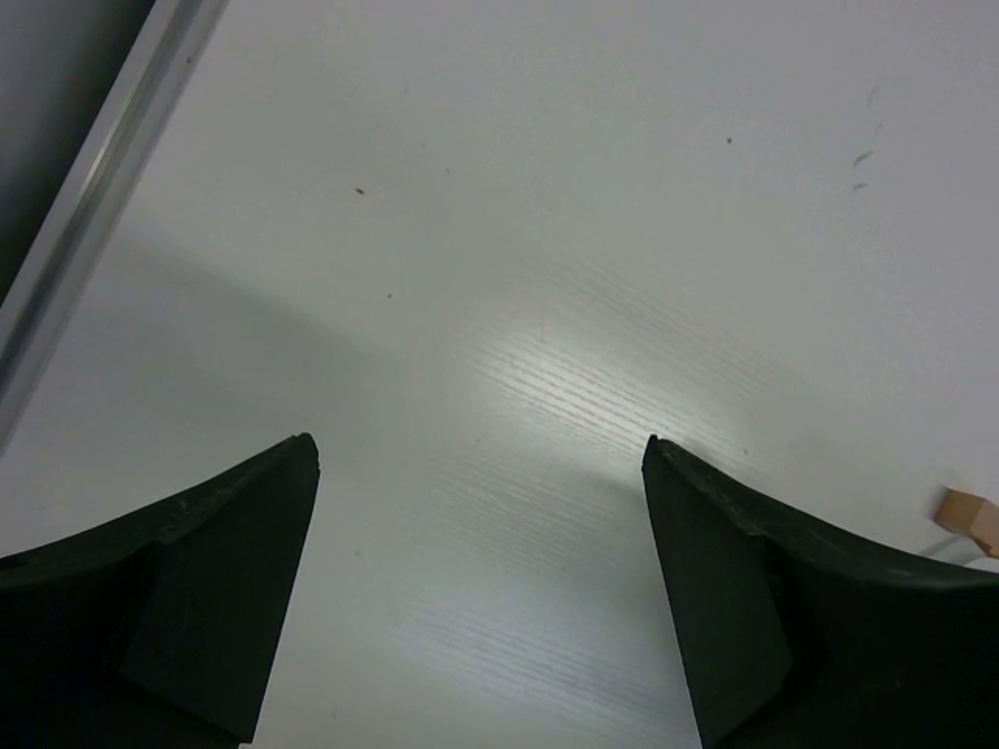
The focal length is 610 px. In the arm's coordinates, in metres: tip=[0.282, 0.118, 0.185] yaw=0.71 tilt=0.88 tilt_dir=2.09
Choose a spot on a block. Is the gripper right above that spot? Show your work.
Block: at (968, 512)
Going straight down, the gripper lands at: (414, 408)
Error right in the image: about 0.354 m
Error up in the image: about -0.075 m
Image right, in the arm's axes = (cos(yaw), sin(yaw)) = (cos(0.71), sin(0.71)) = (0.758, 0.652)
Image up, in the arm's axes = (-sin(yaw), cos(yaw)) = (-0.652, 0.758)
Move = error right * image right + error up * image up = 0.354 * (0.758, 0.652) + (-0.075) * (-0.652, 0.758) = (0.317, 0.174) m
New position = tip + move = (0.282, 0.118) + (0.317, 0.174) = (0.599, 0.292) m
Length of the move = sqrt(0.317^2 + 0.174^2) = 0.362 m
Lined up (within 0.02 m)? 0.362 >= 0.02, so no
